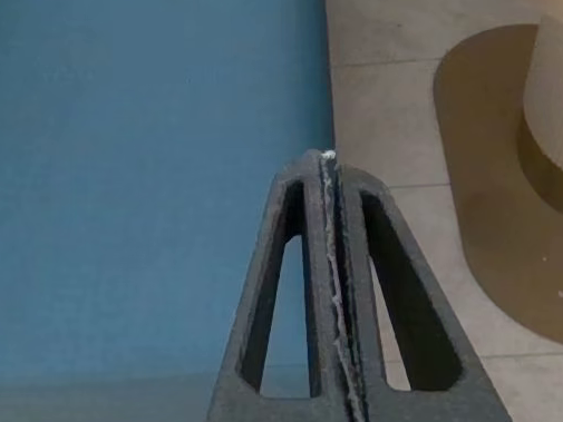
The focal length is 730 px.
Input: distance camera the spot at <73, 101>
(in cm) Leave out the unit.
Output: 80.7
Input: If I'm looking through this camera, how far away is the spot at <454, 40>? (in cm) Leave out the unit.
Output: 150.1
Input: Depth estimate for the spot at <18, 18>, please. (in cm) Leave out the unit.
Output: 92.6
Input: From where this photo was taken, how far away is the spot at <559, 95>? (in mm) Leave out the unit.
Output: 1073
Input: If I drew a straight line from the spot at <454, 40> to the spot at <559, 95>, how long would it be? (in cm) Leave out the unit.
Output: 46.7
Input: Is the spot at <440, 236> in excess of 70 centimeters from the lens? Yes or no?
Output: Yes.
